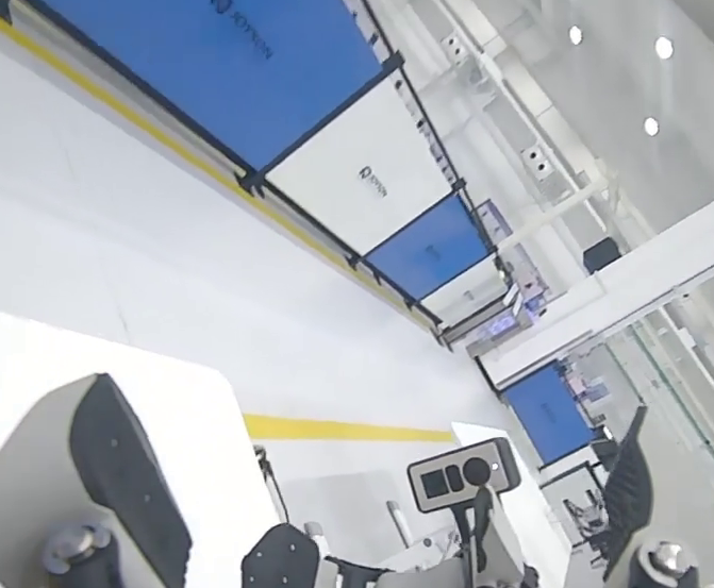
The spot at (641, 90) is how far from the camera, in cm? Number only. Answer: 534.1
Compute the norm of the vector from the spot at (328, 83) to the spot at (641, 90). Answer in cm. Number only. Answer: 405.1
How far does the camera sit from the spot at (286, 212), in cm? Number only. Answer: 352.7
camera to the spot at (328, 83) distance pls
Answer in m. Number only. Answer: 2.823
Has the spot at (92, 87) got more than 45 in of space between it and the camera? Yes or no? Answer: Yes
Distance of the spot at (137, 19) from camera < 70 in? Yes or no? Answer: No
